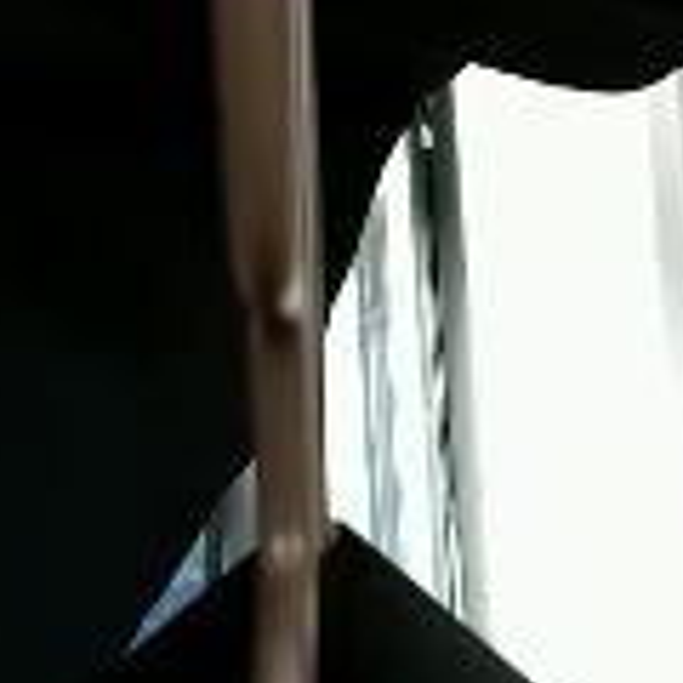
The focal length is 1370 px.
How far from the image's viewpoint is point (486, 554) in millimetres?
359

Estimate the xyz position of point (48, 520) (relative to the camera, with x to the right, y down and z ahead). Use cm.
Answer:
(-6.3, 3.9, 29.1)

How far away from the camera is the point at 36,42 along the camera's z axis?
27.8 cm

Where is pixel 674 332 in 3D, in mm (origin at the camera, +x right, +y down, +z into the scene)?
(93, -2, 387)

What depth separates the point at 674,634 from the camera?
37.2 centimetres

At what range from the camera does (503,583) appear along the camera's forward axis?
14.13 inches

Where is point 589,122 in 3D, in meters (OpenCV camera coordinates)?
(0.069, -0.062, 0.389)

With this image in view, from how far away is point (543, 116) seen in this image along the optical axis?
1.263 feet

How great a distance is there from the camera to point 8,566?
28.7 centimetres

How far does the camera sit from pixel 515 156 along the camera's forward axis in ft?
1.25

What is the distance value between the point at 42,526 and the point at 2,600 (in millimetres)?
18

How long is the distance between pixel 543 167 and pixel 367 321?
68 millimetres

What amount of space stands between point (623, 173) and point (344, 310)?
3.65 inches

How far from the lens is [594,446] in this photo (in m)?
0.37

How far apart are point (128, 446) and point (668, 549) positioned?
15.9cm

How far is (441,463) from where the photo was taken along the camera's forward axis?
1.186ft

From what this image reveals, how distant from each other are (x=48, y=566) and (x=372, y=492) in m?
0.10

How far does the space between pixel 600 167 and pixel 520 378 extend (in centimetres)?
6.6
